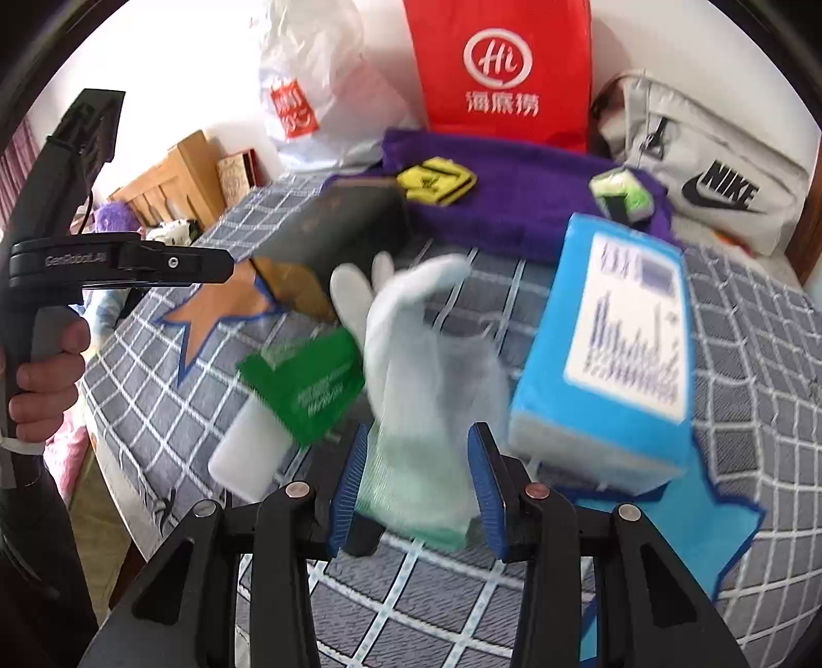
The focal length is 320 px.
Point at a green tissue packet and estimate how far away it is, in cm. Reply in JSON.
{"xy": [309, 381], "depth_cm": 14.5}
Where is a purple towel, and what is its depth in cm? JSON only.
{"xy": [526, 193], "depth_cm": 30.5}
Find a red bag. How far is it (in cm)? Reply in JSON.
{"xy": [526, 98], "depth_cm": 28.2}
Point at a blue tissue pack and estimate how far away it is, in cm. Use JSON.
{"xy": [603, 397], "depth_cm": 11.4}
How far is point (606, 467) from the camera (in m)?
0.121
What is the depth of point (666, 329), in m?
0.125
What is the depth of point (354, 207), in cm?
21.8
